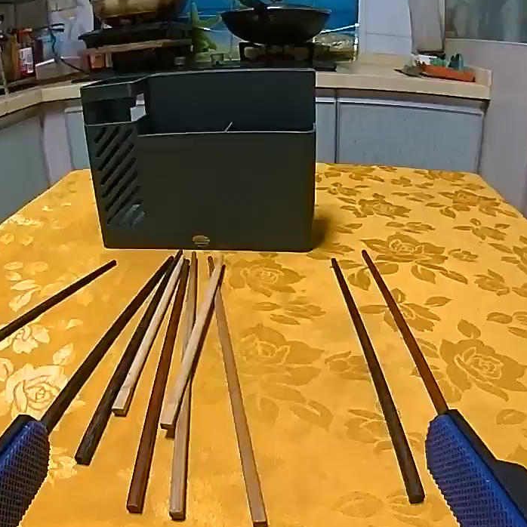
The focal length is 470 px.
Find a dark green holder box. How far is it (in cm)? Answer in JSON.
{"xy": [195, 157], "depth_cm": 39.6}
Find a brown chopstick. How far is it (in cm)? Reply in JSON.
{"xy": [405, 460], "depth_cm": 21.8}
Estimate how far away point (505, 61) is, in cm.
83.6
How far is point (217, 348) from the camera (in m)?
0.312
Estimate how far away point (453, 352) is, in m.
0.294
